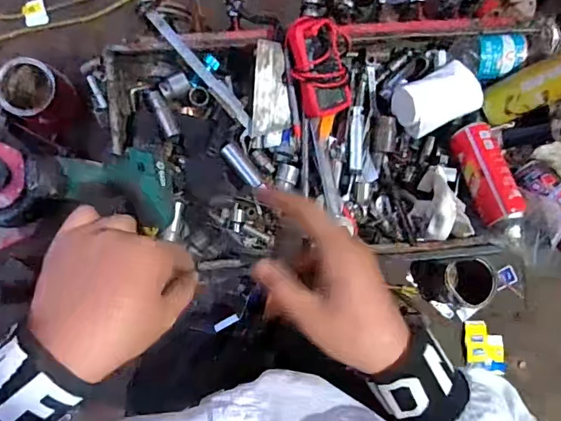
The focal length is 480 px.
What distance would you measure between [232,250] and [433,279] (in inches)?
33.64

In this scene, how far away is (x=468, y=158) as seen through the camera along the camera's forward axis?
2.360 feet

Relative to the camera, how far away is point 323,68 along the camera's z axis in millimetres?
737

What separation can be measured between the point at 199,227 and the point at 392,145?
33.5 centimetres

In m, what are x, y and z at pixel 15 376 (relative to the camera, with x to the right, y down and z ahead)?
(-0.147, 0.094, 0.272)

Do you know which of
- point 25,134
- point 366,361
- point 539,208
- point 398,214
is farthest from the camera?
point 25,134

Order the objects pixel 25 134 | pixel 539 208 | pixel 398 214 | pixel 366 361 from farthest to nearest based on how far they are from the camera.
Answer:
pixel 25 134 → pixel 398 214 → pixel 539 208 → pixel 366 361

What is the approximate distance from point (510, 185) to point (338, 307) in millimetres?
491

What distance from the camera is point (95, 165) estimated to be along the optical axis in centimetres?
67.5

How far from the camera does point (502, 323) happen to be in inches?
62.00

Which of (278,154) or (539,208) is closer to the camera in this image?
(539,208)

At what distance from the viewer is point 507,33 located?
2.500ft

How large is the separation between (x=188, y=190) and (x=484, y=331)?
1.055 m

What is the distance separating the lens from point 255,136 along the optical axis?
776 millimetres

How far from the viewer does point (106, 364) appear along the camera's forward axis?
291 mm

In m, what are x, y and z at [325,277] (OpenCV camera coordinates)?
(0.032, 0.047, 0.321)

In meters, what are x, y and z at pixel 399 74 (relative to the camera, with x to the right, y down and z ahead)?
(0.199, -0.220, 0.798)

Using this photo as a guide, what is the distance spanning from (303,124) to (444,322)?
92.3cm

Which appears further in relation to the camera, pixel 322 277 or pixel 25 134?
pixel 25 134

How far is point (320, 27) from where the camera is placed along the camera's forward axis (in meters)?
0.708

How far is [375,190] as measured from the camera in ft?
2.557

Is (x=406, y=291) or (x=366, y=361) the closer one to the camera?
(x=366, y=361)

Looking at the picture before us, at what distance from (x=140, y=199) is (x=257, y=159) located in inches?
7.52
